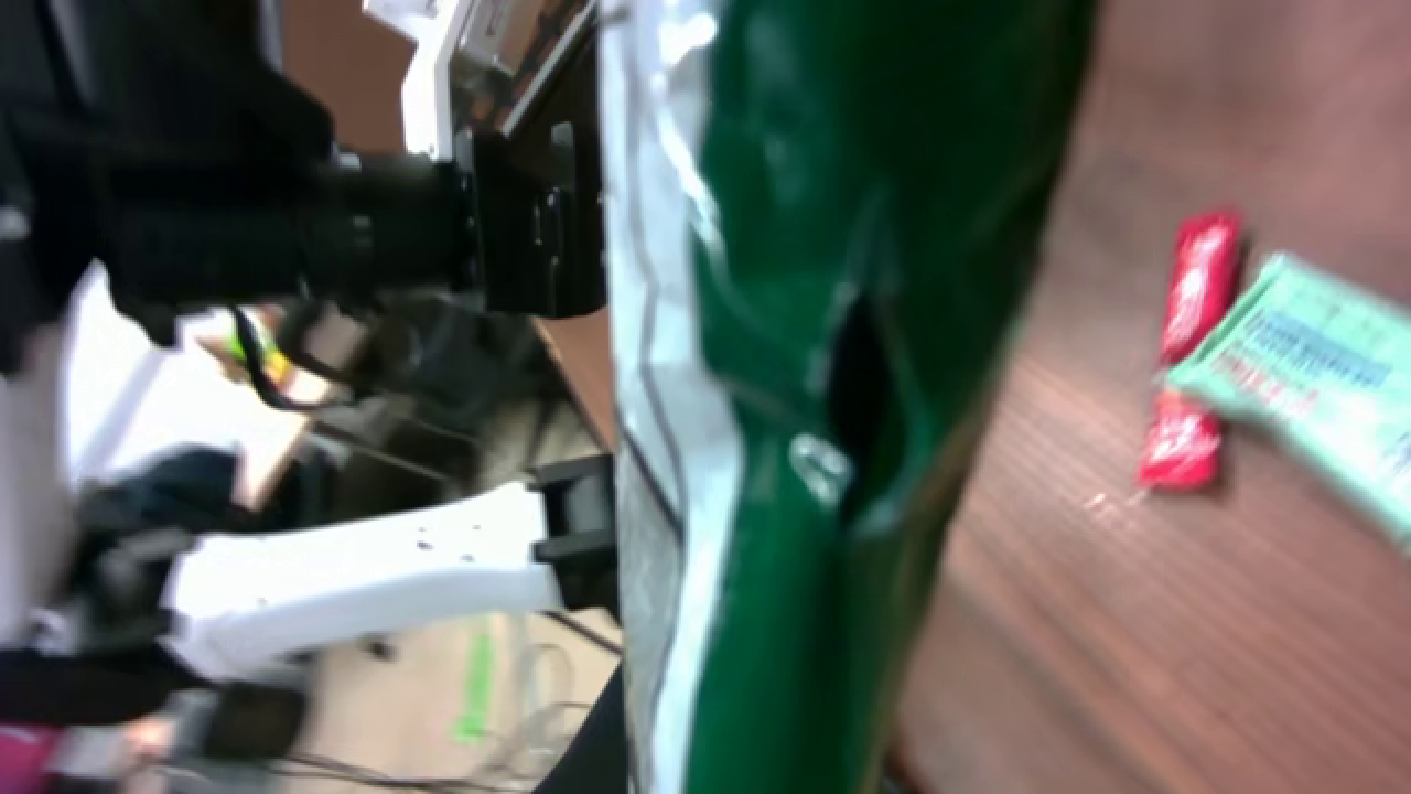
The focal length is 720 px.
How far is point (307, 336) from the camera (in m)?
1.643
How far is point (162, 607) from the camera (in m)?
0.354
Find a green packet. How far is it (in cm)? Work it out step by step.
Pixel: (1301, 367)
Edges: (1295, 451), (1395, 306)
Apparent span = √((1395 - 1295)² + (451 - 306)²) = 176 px
Physical span ≈ 7.2 cm
Depth = focal length × physical span / apparent span = 720 × 7.2 / 176 = 29.5 cm
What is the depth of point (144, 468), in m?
2.168
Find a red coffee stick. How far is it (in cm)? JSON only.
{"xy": [1182, 437], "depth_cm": 34.4}
